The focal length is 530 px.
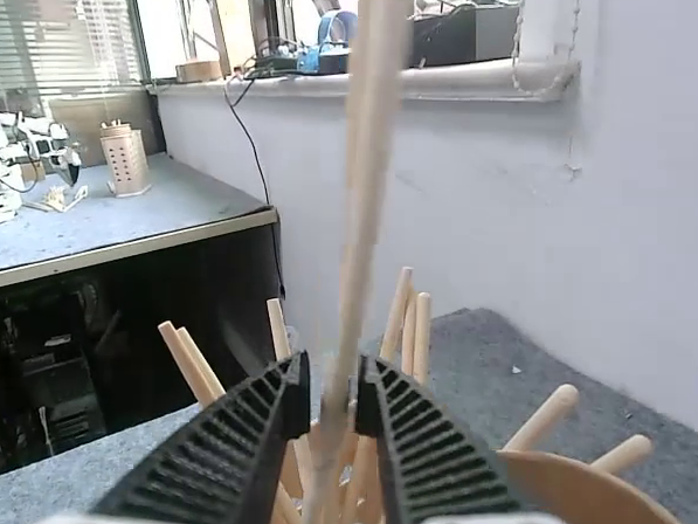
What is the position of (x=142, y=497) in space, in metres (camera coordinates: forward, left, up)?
(0.079, 0.031, -0.035)

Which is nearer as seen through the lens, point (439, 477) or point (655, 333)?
point (439, 477)

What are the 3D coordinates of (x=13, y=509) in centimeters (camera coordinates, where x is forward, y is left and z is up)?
(38.7, 24.7, -18.2)

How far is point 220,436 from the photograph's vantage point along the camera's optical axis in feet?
0.308

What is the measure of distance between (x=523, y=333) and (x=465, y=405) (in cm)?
11.3

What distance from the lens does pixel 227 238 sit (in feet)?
4.177

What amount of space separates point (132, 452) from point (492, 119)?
429 millimetres

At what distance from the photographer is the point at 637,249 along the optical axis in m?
0.392

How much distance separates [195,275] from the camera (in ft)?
4.613

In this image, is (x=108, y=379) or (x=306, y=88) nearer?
(x=306, y=88)

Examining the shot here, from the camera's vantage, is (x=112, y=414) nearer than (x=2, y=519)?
No

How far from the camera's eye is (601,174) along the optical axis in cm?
40.5

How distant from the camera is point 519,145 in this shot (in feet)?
1.552

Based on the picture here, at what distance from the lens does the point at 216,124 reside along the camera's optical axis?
131.1 cm

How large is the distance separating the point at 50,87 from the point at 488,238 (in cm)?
205.1

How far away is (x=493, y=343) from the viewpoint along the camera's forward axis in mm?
533

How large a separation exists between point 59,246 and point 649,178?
3.619 feet
